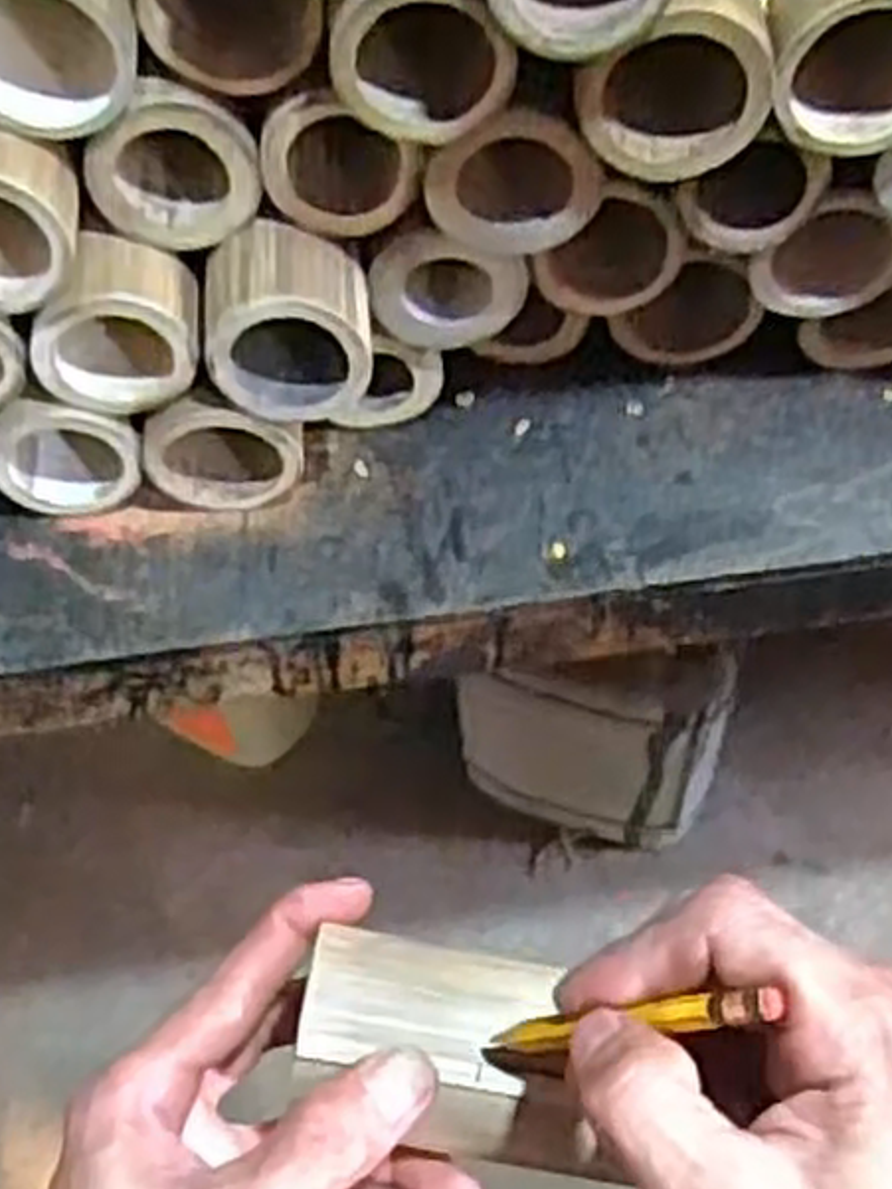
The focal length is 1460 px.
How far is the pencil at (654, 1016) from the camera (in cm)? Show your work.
Edge pixels: (487, 1045), (778, 1001)
Physical size across the view ≈ 6.7 cm
Apparent size = sqrt((778 - 487)^2 + (1045 - 1001)^2) = 294 px
Depth = focal length * physical size / apparent size = 1460 * 6.7 / 294 = 33.3 cm
